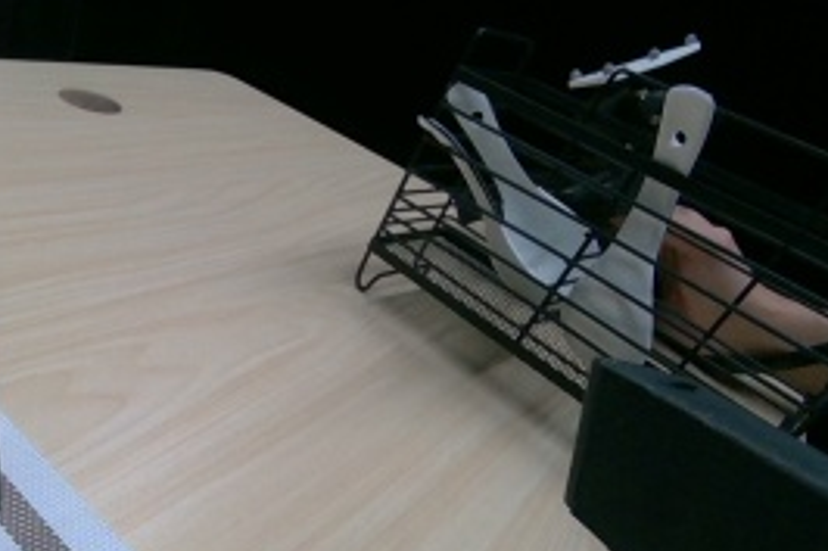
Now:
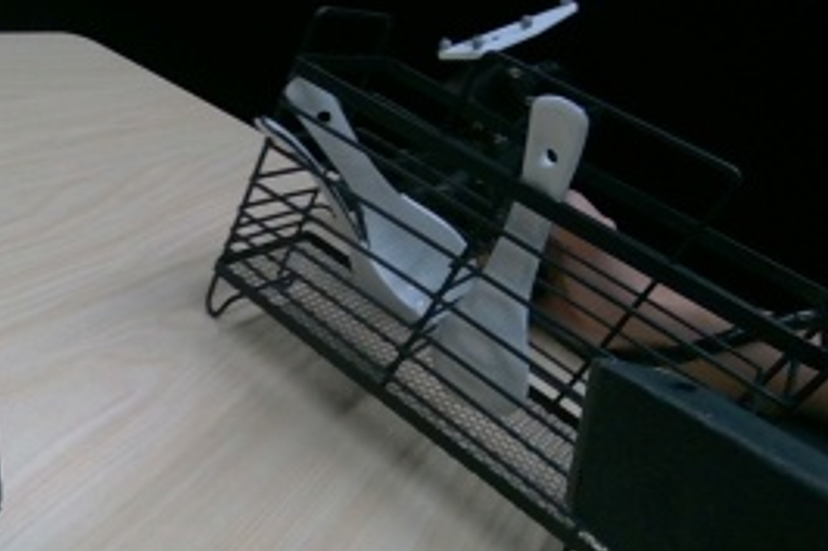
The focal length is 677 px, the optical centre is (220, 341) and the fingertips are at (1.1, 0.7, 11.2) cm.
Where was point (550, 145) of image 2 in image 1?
[680, 127]
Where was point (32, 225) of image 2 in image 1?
[208, 210]
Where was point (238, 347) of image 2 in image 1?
[384, 314]
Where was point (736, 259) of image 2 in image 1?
out of view
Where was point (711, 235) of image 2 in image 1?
[825, 221]
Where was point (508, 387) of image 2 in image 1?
[635, 337]
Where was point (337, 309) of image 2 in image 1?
[476, 286]
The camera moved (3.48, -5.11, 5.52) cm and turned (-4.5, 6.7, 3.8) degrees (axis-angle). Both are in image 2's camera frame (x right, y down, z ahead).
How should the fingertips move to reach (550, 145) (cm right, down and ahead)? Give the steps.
Same point in image 1: (680, 127)
Lens distortion: small
Corrected for the turn = (680, 127) rotated by (4.5, -6.7, -3.8) degrees = (568, 57)
Disparity in y = 57 - 145 = -88 px
Pixels from centre = 57 - 341 = -284 px
Depth = (focal length * move down - pixels from centre * move ahead) / disparity = (677 * (-5.11) - (-284) * 5.52) / (-88) = (-3459.47 - (-1567.68)) / (-88) = -1891.79 / (-88) = 21.5 cm
Right of the camera = (x - centre x) * depth / focal length = (550 - 220) * 21.5 / 677 = 10.5 cm
Down from the camera = (y - centre y) * depth / focal length = (145 - 341) * 21.5 / 677 = -6.2 cm
From the fingertips = (right, down, depth) - fingertips = (10.5, -6.2, 21.5) - (1.1, 0.7, 11.2) = (9.4, -6.9, 10.3) cm
Between the fingers? no
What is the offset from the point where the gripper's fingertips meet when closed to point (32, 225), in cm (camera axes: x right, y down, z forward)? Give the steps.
Same point in image 1: (208, 210)
Lens distortion: small
Corrected for the turn = (208, 210) rotated by (4.5, -6.7, -3.8) degrees = (117, 156)
Disparity in x = 117 - 32 = 85 px
Pixels from centre = 117 - 220 = -103 px
Depth = (focal length * move right - pixels from centre * move ahead) / disparity = (677 * 3.48 - (-103) * 5.52) / 85 = (2355.96 - (-568.56)) / 85 = 2924.52 / 85 = 34.4 cm
Right of the camera = (x - centre x) * depth / focal length = (32 - 220) * 34.4 / 677 = -9.6 cm
Down from the camera = (y - centre y) * depth / focal length = (225 - 341) * 34.4 / 677 = -5.9 cm
From the fingertips = (right, down, depth) - fingertips = (-9.6, -5.9, 34.4) - (1.1, 0.7, 11.2) = (-10.7, -6.6, 23.2) cm
Between the fingers? no
